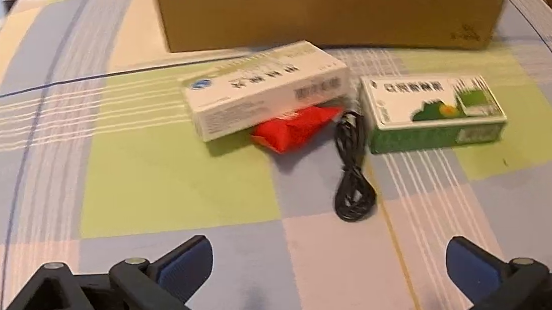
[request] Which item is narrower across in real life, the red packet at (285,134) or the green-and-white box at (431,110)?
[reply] the red packet
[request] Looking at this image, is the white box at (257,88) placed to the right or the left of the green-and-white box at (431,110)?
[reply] left
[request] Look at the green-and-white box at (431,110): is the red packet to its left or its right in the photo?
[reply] left
